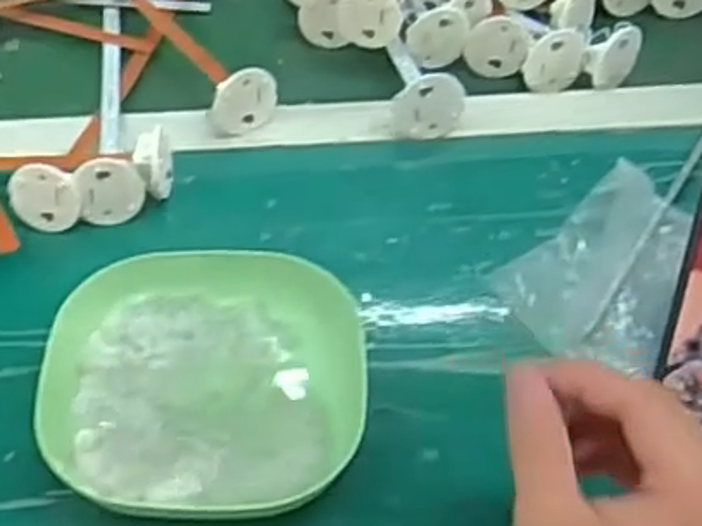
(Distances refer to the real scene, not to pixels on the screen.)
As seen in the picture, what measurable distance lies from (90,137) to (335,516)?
0.281 m

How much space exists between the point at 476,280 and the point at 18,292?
0.763 feet

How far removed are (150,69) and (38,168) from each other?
155mm

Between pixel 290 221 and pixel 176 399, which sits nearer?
pixel 176 399

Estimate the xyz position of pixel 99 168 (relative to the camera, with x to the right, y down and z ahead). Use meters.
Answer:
(-0.134, -0.050, 0.534)

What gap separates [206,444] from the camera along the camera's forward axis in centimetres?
44.0

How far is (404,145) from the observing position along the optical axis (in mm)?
628

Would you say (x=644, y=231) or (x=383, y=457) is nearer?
(x=383, y=457)

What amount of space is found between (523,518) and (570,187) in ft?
0.881

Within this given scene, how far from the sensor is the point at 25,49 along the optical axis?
2.250 feet

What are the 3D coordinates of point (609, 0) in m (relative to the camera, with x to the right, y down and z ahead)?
(0.165, -0.169, 0.727)

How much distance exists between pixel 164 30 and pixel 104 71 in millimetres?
62

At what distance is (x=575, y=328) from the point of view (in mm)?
490

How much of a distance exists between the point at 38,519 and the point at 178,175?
232mm

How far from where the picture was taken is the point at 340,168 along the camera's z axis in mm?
601

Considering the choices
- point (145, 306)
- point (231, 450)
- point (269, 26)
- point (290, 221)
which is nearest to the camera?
point (231, 450)

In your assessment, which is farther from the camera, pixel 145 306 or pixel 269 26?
pixel 269 26

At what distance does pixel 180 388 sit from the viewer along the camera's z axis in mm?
463

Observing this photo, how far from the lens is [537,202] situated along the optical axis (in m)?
0.568

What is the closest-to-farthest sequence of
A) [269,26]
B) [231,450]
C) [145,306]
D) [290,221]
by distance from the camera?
[231,450] < [145,306] < [290,221] < [269,26]

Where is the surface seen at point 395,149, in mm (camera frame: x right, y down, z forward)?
(24, -65, 622)

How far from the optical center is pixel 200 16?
0.727m

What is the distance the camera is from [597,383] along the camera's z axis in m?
0.351
